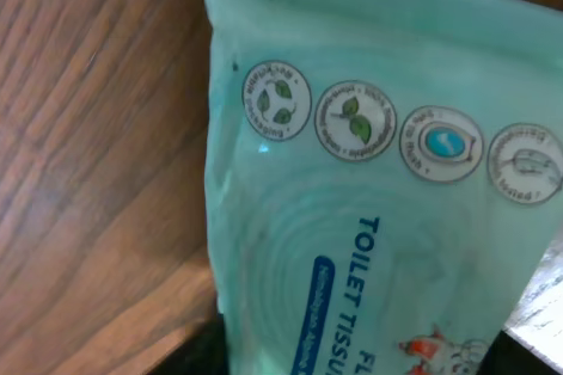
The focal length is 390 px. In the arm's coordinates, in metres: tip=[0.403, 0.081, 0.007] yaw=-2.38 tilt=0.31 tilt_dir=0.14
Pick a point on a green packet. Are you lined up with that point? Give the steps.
Green packet: at (416, 105)
Where the gripper would land: (334, 345)
Offset right in the picture ~ 0.017 m
Offset up in the picture ~ 0.057 m
Picture right, in the arm's axes = (cos(yaw), sin(yaw)) = (cos(-2.38), sin(-2.38)) = (-0.724, -0.690)
Picture up, in the arm's axes = (-sin(yaw), cos(yaw)) = (0.690, -0.724)
Move = offset right * picture right + offset up * picture up = 0.017 * (-0.724, -0.690) + 0.057 * (0.690, -0.724) = (0.027, -0.053) m
Goal = tip + move = (0.403, 0.081) + (0.027, -0.053) = (0.430, 0.028) m
Length of the move = sqrt(0.027**2 + (-0.053)**2) = 0.059 m
Lined up (within 0.02 m)? 0.059 >= 0.02, so no
